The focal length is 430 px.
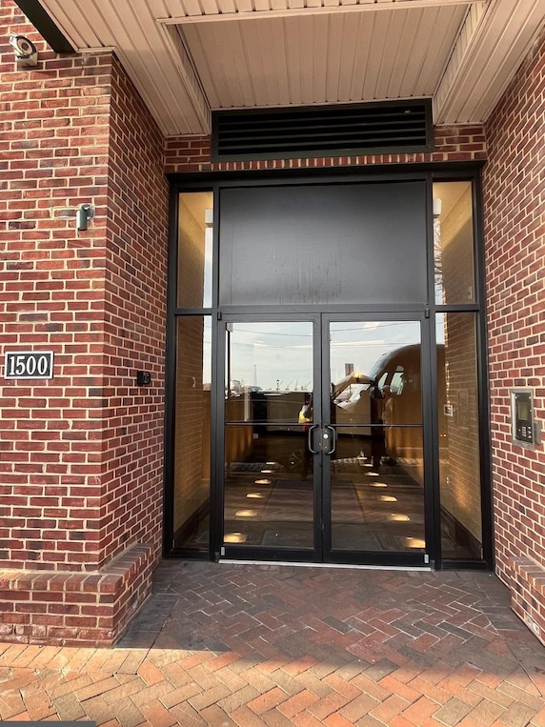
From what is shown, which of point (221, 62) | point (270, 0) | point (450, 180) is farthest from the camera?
point (450, 180)

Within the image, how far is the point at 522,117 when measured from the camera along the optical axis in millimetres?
3133

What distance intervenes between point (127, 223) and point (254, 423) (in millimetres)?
2000

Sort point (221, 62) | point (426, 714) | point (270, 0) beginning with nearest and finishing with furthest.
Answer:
point (426, 714), point (270, 0), point (221, 62)

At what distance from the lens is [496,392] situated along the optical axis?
362 centimetres

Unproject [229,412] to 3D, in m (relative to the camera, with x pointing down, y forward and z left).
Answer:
(0.45, 3.97, 0.40)

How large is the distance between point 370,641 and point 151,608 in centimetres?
151

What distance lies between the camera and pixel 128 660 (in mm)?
2505

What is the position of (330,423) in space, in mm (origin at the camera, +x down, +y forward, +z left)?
(536, 3841, -515)

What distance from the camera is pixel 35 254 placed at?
114 inches

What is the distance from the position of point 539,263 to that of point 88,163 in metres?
3.18

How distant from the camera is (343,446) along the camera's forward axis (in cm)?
383

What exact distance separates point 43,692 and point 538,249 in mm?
3982

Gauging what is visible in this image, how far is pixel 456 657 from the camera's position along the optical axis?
2.54 meters

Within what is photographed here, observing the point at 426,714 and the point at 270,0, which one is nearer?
the point at 426,714

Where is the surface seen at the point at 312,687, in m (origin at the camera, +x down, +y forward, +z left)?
(1.72, 2.29, -0.21)

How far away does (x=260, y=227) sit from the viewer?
4.03 m

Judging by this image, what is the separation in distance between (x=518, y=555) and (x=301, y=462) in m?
1.79

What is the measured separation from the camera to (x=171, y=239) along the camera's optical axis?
4089 millimetres

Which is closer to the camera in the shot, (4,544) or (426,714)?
(426,714)

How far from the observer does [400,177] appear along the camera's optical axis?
3.91 meters

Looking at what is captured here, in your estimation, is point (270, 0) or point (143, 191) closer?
point (270, 0)

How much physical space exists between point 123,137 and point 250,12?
1.19 metres
